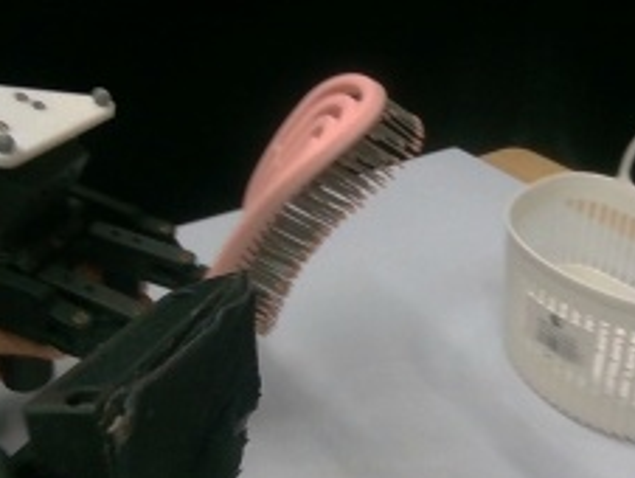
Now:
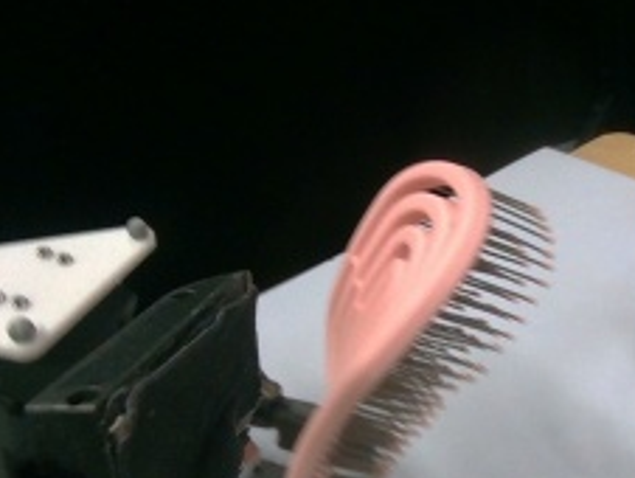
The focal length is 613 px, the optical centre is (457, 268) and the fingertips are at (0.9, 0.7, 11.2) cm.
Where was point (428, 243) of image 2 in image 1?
[335, 126]
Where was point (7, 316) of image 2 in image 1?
out of view
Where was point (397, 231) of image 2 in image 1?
[318, 118]
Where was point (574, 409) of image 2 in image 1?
[440, 344]
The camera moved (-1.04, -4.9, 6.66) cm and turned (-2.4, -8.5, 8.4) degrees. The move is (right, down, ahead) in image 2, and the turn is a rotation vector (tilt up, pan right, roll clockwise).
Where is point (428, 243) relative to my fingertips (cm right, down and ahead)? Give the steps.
In image 1: (335, 126)
Lens distortion: small
Without the rotation = (335, 126) rotated by (2.4, 8.5, -8.4) degrees = (405, 115)
Parallax in y = 115 − 243 = -128 px
Pixels from centre = 115 − 268 = -153 px
Depth = (focal length × move down − pixels from centre × move ahead) / parallax = (613 × (-4.9) − (-153) × 6.66) / (-128) = (-3003.7 − (-1018.98)) / (-128) = -1984.72 / (-128) = 15.5 cm
Right of the camera = (x − centre x) × depth / focal length = (428 − 457) × 15.5 / 613 = -0.7 cm
Down from the camera = (y − centre y) × depth / focal length = (243 − 268) × 15.5 / 613 = -0.6 cm
From the fingertips = (right, down, depth) − fingertips = (-0.7, -0.6, 15.5) − (0.9, 0.7, 11.2) = (-1.6, -1.3, 4.3) cm
Would the fingertips close on that exact spot? no
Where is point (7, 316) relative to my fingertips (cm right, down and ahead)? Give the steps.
In image 1: out of view, so can't triangulate
Estimated depth ≈ 17.8 cm
Right of the camera = (x − centre x) × depth / focal length = (7 − 457) × 17.8 / 613 = -13.1 cm
Down from the camera = (y − centre y) × depth / focal length = (316 − 268) × 17.8 / 613 = 1.4 cm
From the fingertips = (right, down, depth) − fingertips = (-13.1, 1.4, 17.8) − (0.9, 0.7, 11.2) = (-14.0, 0.7, 6.6) cm
Would the fingertips close on that exact spot? no
